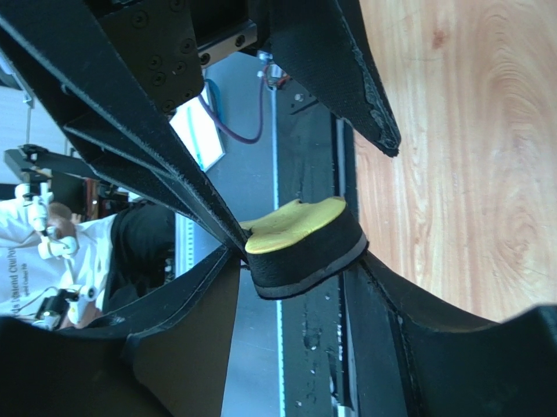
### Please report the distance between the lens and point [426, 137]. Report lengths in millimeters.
I'd say 345 mm.

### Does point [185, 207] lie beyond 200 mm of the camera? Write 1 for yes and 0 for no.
0

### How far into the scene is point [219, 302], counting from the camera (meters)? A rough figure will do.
Roughly 0.11 m from the viewpoint.

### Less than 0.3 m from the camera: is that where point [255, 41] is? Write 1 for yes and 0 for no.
1

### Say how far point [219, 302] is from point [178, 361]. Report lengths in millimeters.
My estimate is 35 mm.

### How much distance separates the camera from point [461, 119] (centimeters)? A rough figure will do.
I'd say 31 cm.

